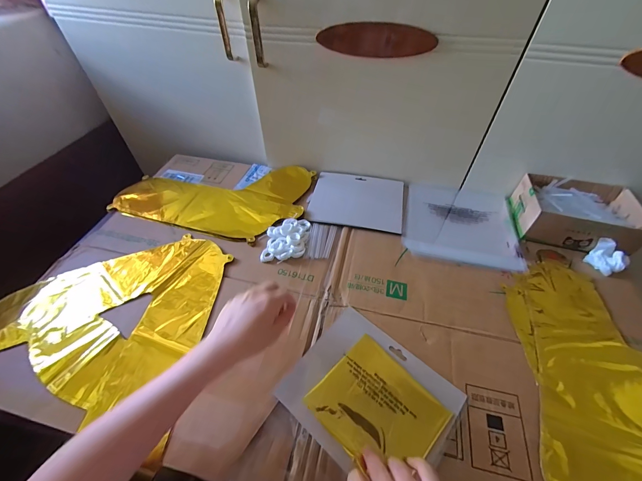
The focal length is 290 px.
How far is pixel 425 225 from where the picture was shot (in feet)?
1.880

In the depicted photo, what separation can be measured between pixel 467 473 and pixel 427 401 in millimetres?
78

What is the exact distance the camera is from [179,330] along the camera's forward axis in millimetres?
430

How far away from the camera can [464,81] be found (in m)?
0.614

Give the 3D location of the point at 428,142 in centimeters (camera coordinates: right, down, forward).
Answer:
(25.4, -23.1, 67.8)

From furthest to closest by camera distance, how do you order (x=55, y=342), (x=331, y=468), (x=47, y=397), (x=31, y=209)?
(x=31, y=209) → (x=55, y=342) → (x=47, y=397) → (x=331, y=468)

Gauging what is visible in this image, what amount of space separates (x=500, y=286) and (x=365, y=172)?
39.6 centimetres

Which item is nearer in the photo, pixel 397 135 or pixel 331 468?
pixel 331 468

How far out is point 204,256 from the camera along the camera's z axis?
1.665ft

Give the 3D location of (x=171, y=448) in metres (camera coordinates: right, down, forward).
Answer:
(-0.176, 0.245, 0.339)

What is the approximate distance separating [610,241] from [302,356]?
565mm

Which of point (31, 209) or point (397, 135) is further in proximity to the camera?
point (31, 209)

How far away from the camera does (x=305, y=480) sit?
1.072 feet

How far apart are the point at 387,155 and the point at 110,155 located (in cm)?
89.0

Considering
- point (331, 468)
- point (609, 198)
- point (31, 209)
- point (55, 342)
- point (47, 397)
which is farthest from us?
point (31, 209)

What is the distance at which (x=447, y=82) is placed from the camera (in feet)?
2.057

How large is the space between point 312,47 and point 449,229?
1.463ft

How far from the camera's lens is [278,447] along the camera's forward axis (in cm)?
34.5

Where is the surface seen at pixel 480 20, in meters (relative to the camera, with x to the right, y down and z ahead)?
(0.583, -0.810, 1.054)

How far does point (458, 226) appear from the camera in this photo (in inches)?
22.53

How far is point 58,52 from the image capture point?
790 mm

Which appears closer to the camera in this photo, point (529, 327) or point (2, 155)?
point (529, 327)

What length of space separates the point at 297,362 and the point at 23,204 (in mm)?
886
